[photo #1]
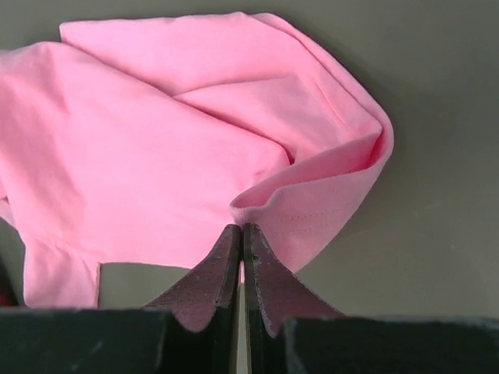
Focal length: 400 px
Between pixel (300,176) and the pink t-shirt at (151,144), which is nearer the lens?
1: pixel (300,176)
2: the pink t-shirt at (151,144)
1
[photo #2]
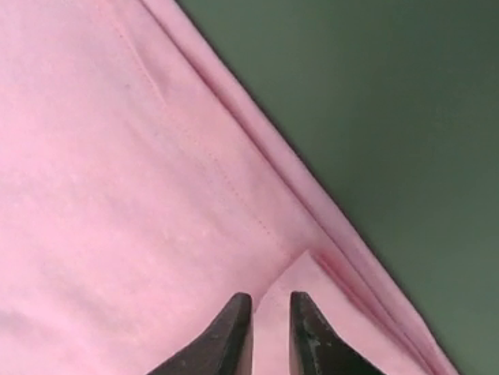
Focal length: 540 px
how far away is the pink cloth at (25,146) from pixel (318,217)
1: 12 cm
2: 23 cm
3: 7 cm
1
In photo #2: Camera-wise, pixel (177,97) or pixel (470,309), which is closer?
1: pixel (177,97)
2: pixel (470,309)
2
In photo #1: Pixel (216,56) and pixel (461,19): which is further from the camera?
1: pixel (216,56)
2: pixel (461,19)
1
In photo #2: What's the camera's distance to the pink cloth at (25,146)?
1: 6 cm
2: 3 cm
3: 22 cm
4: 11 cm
3
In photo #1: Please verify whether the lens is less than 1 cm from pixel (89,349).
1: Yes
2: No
2
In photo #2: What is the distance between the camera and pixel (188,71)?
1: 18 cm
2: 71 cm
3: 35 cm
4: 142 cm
1
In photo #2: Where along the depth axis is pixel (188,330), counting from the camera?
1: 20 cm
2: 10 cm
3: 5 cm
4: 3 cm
1
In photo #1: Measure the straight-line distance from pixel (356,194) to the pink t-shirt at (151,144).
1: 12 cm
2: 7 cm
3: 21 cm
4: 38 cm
3
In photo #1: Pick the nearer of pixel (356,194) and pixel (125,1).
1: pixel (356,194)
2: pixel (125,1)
1
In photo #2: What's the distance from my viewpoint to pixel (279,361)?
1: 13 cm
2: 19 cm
2
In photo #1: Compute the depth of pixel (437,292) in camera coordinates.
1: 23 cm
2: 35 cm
1
